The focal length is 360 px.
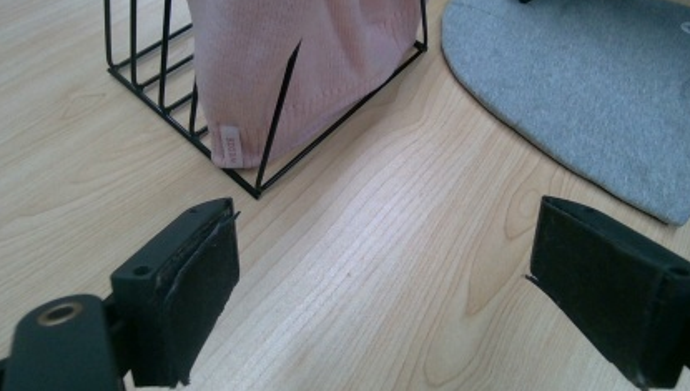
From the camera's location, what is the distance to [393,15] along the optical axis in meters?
0.25

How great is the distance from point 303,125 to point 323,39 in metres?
0.06

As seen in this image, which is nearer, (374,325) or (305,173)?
(374,325)

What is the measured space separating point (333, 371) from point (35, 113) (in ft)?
0.85

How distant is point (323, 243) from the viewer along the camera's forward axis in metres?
0.21

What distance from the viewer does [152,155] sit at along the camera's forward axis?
0.23 metres

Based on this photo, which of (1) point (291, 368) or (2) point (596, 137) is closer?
(1) point (291, 368)

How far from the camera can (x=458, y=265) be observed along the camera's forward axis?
21.2cm

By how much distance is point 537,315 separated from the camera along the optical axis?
200 millimetres

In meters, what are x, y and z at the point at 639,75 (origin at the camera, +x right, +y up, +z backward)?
(0.250, 0.102, -0.302)

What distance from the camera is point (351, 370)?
0.18 m

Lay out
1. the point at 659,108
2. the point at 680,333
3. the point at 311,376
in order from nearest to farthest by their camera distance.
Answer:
the point at 680,333
the point at 311,376
the point at 659,108

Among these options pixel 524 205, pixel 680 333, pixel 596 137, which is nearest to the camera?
pixel 680 333

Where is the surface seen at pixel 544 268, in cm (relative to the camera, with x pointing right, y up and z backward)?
(5.0, -1.8, -9.0)

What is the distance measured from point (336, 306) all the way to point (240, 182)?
0.317ft

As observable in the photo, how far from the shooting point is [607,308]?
0.235 feet

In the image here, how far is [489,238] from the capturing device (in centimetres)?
22.1

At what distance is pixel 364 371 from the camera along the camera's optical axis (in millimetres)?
181

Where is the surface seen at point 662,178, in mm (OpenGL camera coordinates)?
(222, 12, -250)

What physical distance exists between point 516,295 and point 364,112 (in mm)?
156

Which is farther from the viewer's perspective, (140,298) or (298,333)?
(298,333)

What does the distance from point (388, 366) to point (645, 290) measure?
0.14 metres

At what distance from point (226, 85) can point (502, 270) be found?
18.1cm
